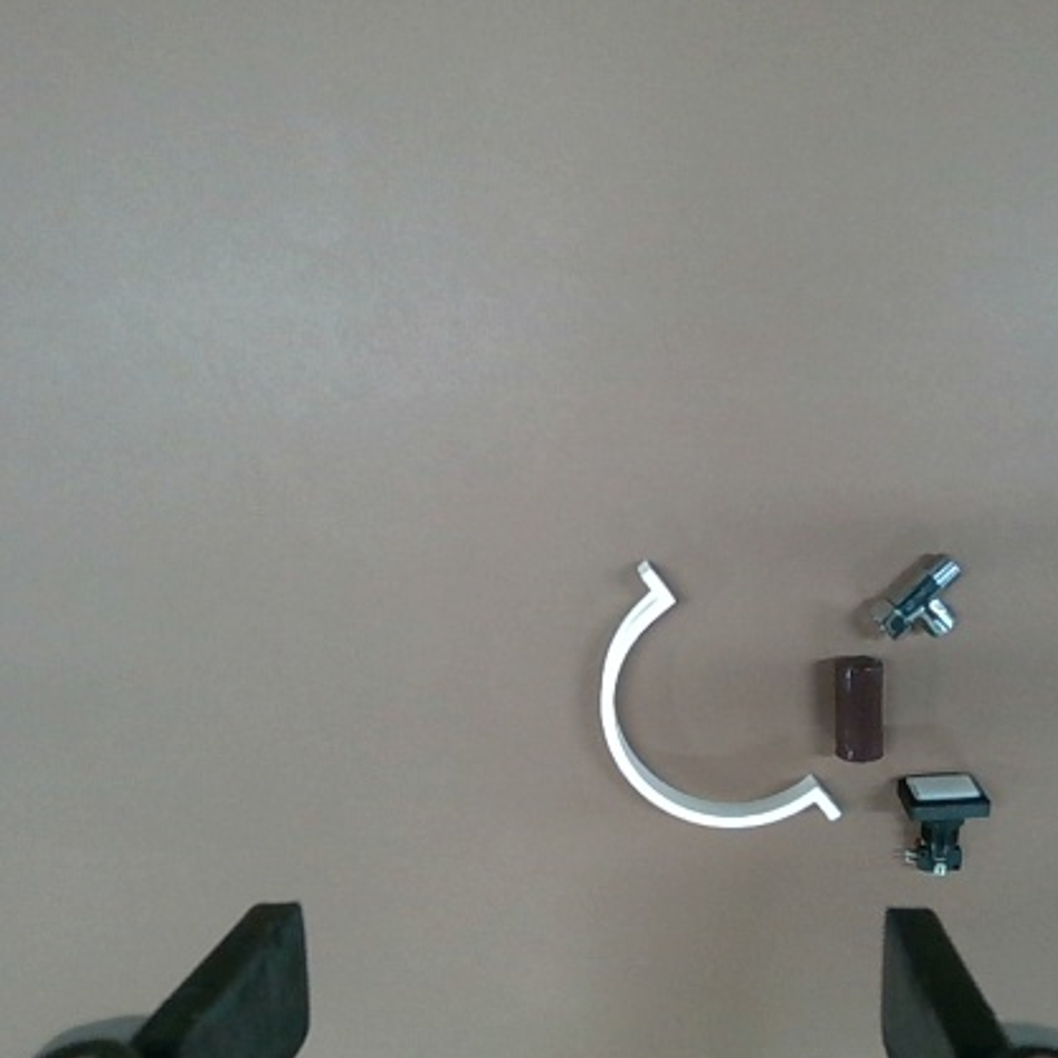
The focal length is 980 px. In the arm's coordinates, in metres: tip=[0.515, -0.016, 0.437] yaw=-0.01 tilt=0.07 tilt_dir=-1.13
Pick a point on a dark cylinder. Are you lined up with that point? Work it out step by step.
Dark cylinder: pixel (859, 677)
Spot straight below the gripper: (616, 585)
Error right in the picture ~ 0.146 m
Error up in the picture ~ -0.056 m
Picture right, in the arm's axes = (cos(yaw), sin(yaw)) = (cos(-0.01), sin(-0.01)) = (1.000, -0.010)
Picture up, in the arm's axes = (-sin(yaw), cos(yaw)) = (0.010, 1.000)
Move = error right * picture right + error up * picture up = 0.146 * (1.000, -0.010) + (-0.056) * (0.010, 1.000) = (0.145, -0.057) m
New position = tip + move = (0.515, -0.016) + (0.145, -0.057) = (0.660, -0.073) m
Distance to move = sqrt(0.145**2 + (-0.057)**2) = 0.156 m
Lined up (within 0.02 m)? 0.156 >= 0.02, so no
